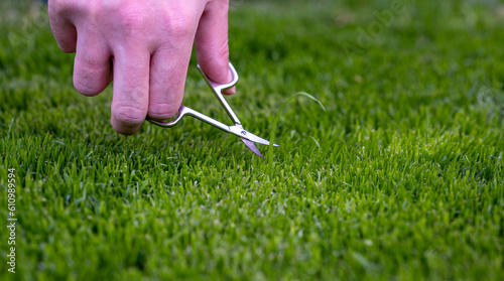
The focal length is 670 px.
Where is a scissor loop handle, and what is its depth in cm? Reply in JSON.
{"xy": [218, 85], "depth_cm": 36.7}
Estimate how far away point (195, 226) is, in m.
0.30
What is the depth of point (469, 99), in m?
0.46
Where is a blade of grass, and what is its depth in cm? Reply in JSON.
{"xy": [278, 117], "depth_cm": 37.9}
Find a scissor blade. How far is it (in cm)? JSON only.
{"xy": [247, 135], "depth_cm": 36.1}
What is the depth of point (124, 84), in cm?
30.5
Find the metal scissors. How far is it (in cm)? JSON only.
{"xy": [216, 123], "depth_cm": 35.5}
